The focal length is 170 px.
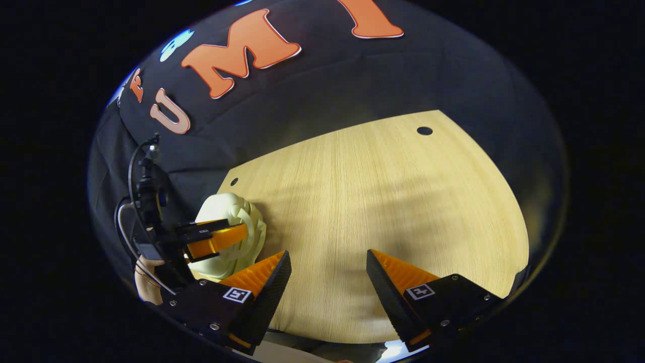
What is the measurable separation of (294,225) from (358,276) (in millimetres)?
226

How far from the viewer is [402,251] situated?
269mm

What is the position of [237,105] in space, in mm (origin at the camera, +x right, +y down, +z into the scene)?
(-306, -328, 452)

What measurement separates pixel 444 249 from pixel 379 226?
0.519 ft

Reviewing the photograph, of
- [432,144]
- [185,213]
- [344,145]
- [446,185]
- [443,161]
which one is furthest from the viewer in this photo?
[185,213]

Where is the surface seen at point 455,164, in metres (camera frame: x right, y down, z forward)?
(0.360, -0.068, 0.325)

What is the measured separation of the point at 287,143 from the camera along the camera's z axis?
0.68m

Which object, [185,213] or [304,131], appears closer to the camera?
[304,131]

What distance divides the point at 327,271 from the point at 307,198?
239 millimetres

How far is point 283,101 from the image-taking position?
1.538 ft

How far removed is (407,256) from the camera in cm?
25.8

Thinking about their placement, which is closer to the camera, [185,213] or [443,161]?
[443,161]

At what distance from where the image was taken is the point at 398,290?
0.248 ft

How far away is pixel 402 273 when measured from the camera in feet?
0.31

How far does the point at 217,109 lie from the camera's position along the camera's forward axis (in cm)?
44.8

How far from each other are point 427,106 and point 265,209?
2.442 feet

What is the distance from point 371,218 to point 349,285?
173 millimetres

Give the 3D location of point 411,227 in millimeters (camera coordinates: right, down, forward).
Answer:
(187, 97, 292)

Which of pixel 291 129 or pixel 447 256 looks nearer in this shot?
pixel 447 256

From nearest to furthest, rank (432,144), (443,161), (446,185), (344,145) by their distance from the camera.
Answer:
1. (446,185)
2. (443,161)
3. (432,144)
4. (344,145)

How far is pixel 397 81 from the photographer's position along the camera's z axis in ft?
1.27

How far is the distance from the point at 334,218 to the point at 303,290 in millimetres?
213

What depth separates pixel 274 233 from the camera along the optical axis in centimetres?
43.5
